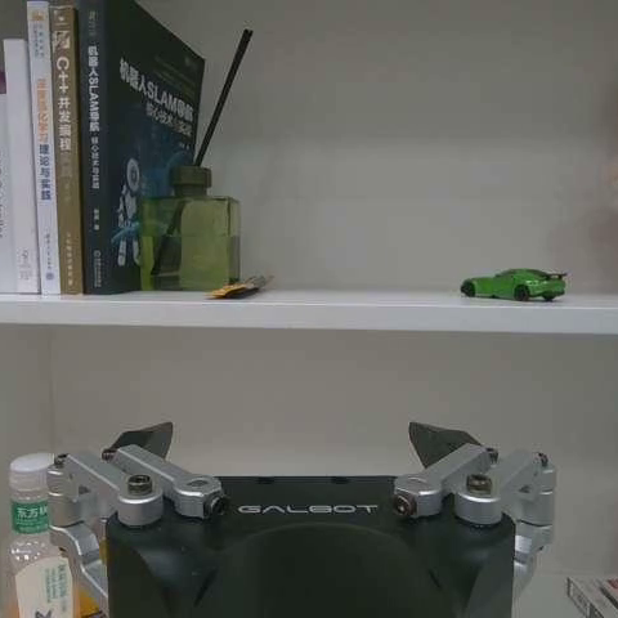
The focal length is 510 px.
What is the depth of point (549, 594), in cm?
56.8
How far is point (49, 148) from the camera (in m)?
0.417
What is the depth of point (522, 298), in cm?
38.8
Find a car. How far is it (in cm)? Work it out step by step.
Pixel: (514, 286)
Edge pixels: (463, 282), (565, 286)
Size in the image = √((565 - 463)² + (286 - 282)²) = 102 px
Real size ≈ 7.7 cm
Depth = focal length · real size / size in the image = 510 · 7.7 / 102 = 38.5 cm
